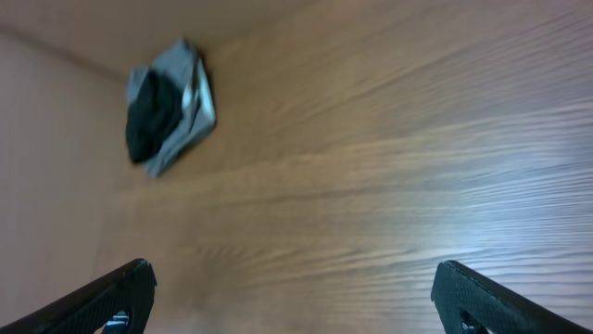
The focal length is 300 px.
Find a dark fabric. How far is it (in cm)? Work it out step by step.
Location: (155, 115)
Opposite edges: (130, 158), (172, 81)
Apparent size = sqrt((172 - 130)^2 + (158 - 81)^2) = 88 px
Physical size: about 22.3 cm
Depth = focal length * physical size / apparent size = 300 * 22.3 / 88 = 76.0 cm
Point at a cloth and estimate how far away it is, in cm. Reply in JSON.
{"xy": [180, 64], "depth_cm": 77.9}
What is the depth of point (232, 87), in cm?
74.5
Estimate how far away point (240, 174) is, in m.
0.627
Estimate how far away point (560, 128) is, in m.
0.336
